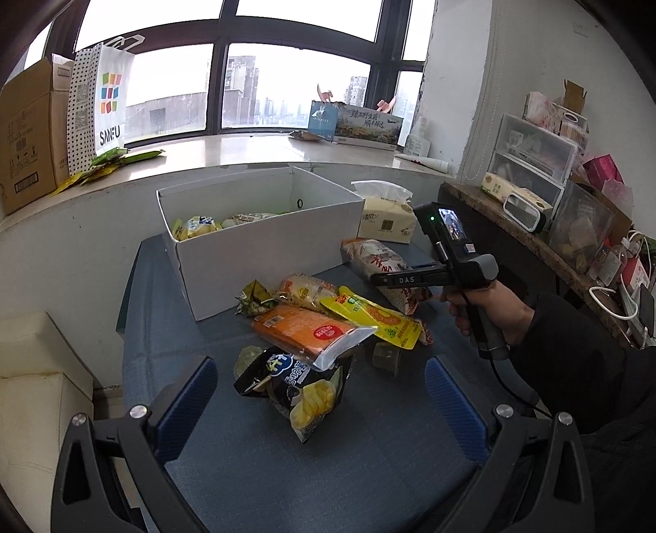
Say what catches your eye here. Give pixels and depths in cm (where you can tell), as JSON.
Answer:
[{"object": "black chip bag", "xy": [299, 386], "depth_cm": 20.6}, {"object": "orange pack", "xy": [311, 332], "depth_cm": 25.1}, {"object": "long white-and-orange pack", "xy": [381, 262], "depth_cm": 37.9}, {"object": "cluttered shelf", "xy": [545, 229]}, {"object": "cream seat", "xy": [37, 369]}, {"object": "white cardboard box", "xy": [254, 262], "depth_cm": 31.2}]

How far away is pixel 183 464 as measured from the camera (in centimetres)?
16.5

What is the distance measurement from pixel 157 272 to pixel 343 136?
758 millimetres

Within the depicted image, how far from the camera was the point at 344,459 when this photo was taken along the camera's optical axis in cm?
20.1

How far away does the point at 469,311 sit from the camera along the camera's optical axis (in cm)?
27.9

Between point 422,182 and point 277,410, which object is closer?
point 277,410

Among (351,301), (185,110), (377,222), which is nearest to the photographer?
(351,301)

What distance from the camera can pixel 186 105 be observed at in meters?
0.687

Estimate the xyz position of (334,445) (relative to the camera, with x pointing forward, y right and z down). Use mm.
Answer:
(212, 11, 160)

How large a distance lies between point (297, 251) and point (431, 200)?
613 mm

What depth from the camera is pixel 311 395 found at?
0.206m

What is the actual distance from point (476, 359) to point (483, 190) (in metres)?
0.695

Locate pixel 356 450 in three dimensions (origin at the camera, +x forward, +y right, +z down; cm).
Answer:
(21.0, 3.2, 16.5)

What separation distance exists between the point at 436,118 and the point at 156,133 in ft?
3.536

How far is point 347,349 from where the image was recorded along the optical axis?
0.225 metres

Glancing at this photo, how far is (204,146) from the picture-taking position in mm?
582

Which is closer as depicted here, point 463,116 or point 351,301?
point 351,301

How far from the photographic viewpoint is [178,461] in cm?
16.6
